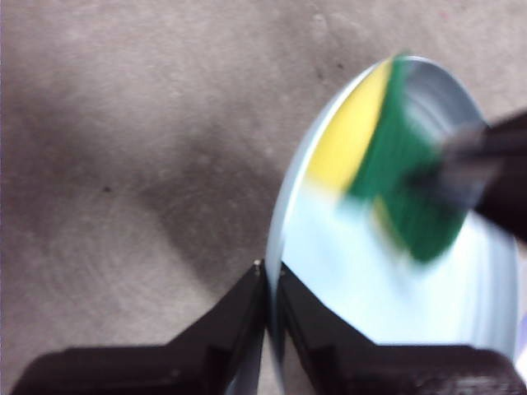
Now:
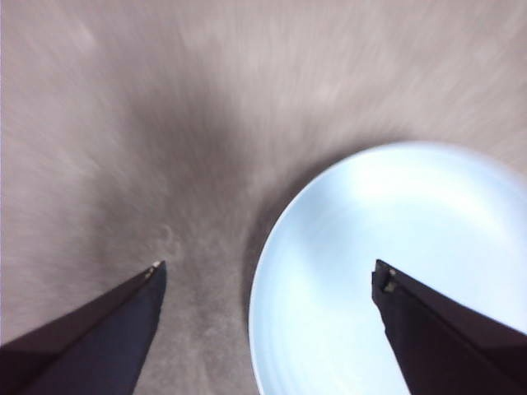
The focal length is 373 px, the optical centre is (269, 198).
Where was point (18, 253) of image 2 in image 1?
out of view
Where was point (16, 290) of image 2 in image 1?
out of view
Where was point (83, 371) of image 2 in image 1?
on the gripper
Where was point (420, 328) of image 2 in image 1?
on the gripper
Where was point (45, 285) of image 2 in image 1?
out of view
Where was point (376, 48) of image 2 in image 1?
out of view
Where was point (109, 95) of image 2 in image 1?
out of view
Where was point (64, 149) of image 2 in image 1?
out of view
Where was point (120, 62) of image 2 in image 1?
out of view
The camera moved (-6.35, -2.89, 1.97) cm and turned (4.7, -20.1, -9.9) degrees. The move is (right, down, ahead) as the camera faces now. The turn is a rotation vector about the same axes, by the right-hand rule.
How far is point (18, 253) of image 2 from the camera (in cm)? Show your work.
In image 1: out of view, so can't triangulate
Estimated depth ≈ 21.8 cm
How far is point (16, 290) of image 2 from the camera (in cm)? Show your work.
In image 1: out of view, so can't triangulate
Estimated depth ≈ 21.4 cm
